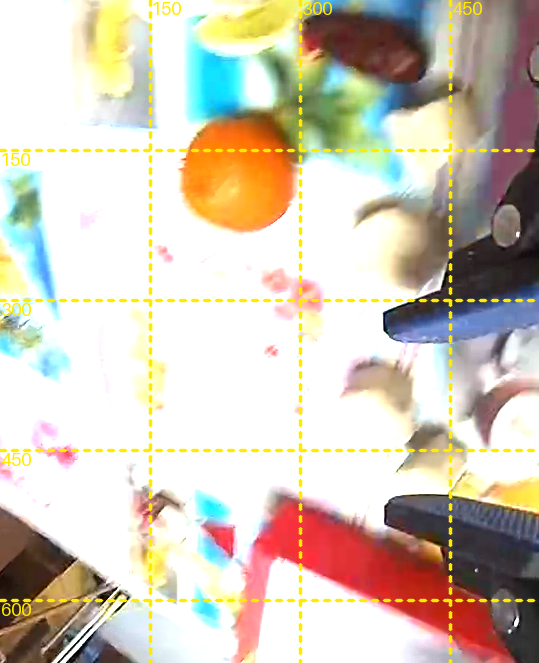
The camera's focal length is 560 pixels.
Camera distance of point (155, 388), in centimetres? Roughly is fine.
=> 24 cm
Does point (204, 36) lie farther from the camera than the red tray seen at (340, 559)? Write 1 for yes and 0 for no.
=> 0
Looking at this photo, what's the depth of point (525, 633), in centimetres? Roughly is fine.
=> 7 cm
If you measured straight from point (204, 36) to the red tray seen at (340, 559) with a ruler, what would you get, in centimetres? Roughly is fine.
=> 19 cm
